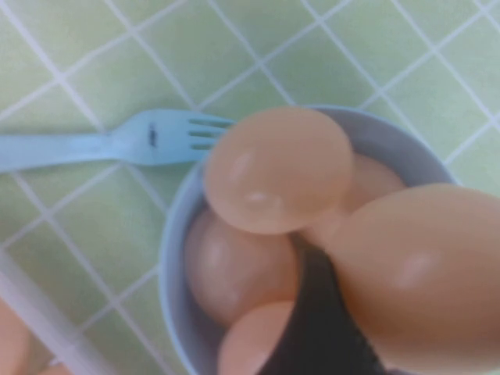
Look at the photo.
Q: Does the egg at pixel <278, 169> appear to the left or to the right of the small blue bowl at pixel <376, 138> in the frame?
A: Left.
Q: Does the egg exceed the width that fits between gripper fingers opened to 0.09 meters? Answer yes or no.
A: No.
